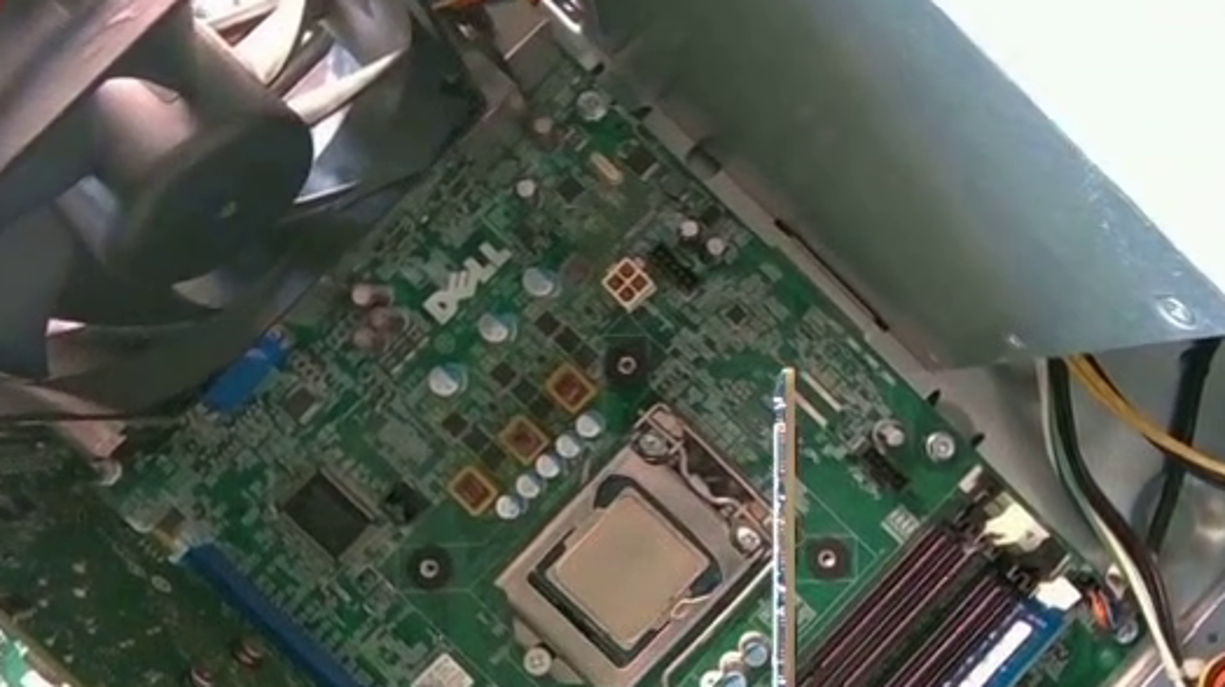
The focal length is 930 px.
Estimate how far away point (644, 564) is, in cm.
24.5
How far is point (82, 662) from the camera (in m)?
0.175
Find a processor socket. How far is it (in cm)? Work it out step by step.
Location: (655, 543)
Edge pixels: (554, 653), (725, 465)
Size in pixels = √((725 - 554)² + (653 - 465)²) = 254 px
Physical size ≈ 6.7 cm
Distance = focal length × physical size / size in pixels = 930 × 6.7 / 254 = 24.5 cm
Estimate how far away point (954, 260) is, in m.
0.179
